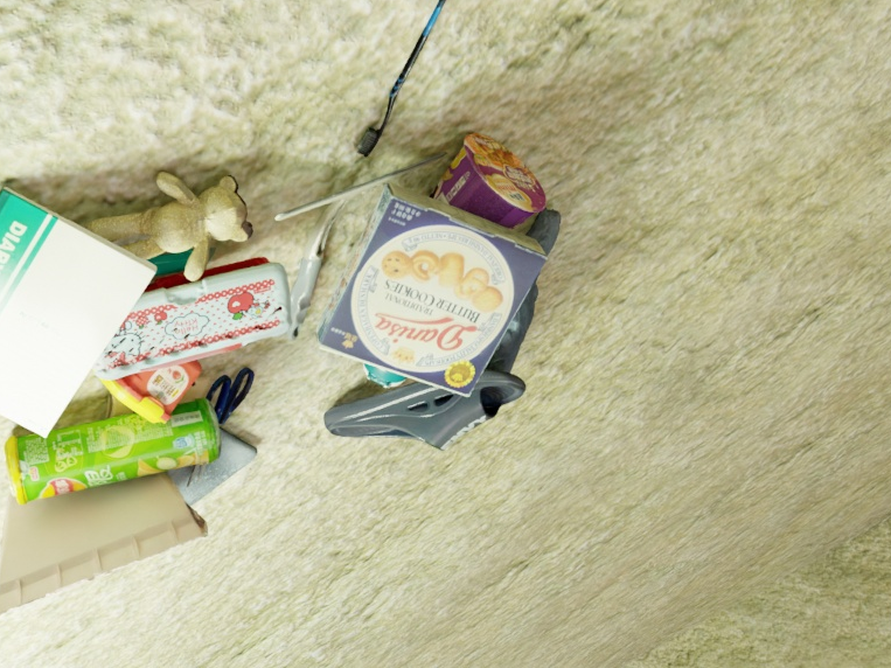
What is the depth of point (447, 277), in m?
1.082
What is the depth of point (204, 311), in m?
0.981
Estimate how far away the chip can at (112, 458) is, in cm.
113.5
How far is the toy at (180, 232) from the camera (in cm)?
99.8
